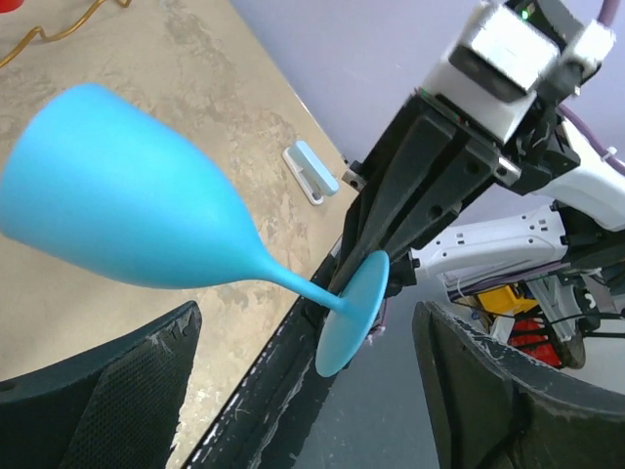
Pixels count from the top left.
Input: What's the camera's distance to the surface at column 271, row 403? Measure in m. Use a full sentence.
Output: In camera coordinates, the surface at column 271, row 403 has a depth of 0.509 meters.
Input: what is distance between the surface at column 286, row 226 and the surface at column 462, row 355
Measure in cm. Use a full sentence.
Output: distance from the surface at column 286, row 226 to the surface at column 462, row 355 is roughly 54.6 centimeters
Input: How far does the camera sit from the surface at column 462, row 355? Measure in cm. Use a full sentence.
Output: In camera coordinates, the surface at column 462, row 355 has a depth of 10.8 centimeters.
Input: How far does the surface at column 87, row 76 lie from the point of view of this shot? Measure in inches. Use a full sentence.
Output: Relative to the camera, the surface at column 87, row 76 sits at a depth of 19.8 inches.
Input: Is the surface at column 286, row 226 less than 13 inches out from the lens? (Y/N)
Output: N
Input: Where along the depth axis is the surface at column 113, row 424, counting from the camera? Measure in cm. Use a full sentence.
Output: The distance from the camera to the surface at column 113, row 424 is 9.2 centimeters.
